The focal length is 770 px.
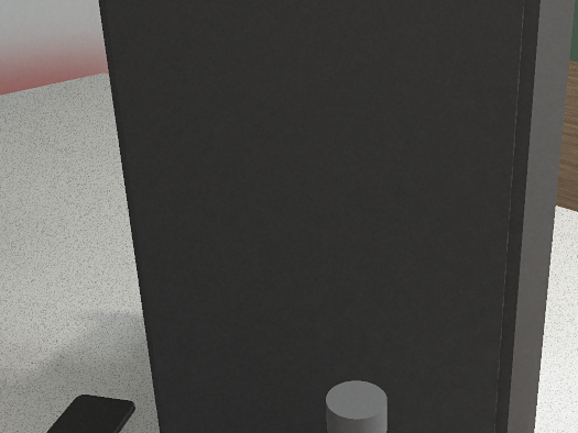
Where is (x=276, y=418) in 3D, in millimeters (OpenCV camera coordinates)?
(-9, 143, 550)

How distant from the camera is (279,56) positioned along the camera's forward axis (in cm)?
43.7

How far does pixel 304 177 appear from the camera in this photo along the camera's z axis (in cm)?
46.2

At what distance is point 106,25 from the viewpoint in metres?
0.480

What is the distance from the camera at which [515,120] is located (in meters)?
0.399

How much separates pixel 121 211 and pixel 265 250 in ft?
3.040

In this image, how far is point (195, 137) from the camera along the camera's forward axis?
483 millimetres

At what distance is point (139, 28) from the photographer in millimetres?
467

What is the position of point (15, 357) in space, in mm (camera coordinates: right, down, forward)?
(-340, 176, 970)

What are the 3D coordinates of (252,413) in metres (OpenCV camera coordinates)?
(-0.026, 0.142, 0.558)

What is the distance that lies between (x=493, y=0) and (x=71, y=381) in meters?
0.714

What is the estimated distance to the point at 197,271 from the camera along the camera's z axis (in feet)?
1.724

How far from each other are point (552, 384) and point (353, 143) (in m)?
0.549

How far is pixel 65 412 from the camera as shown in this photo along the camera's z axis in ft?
2.796

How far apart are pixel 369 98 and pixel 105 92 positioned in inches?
72.27

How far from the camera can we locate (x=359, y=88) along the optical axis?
42.5 cm

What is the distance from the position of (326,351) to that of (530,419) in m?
0.257
